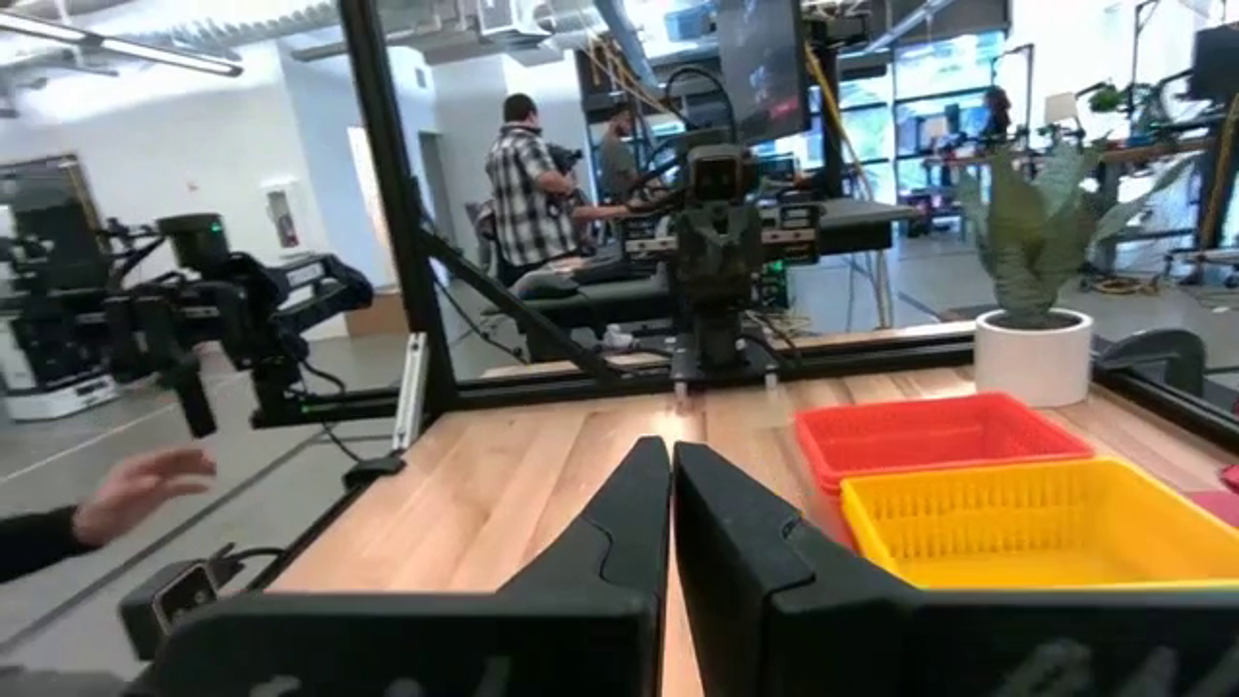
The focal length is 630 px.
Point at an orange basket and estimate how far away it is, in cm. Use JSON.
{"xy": [978, 428], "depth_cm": 46.9}
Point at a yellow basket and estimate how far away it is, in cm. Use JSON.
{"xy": [1073, 523], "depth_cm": 36.2}
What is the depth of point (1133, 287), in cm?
351.6
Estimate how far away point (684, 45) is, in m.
4.297
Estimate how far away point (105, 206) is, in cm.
455.0
